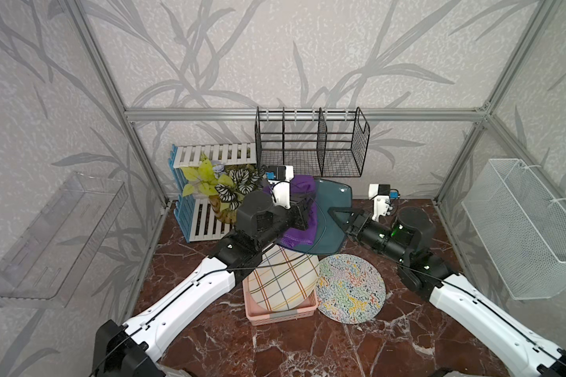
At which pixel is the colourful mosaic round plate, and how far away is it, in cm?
(351, 289), 95.9 cm
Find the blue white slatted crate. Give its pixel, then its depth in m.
(193, 215), 1.152 m
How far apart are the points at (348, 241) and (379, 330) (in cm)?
37.6
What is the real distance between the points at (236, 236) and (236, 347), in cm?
44.0
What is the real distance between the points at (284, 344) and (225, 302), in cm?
23.1
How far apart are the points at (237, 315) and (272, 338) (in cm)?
13.1
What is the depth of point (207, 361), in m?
0.83
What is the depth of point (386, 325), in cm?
88.9
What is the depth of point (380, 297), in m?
0.94
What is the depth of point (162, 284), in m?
0.98
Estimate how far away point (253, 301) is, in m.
0.93
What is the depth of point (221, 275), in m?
0.51
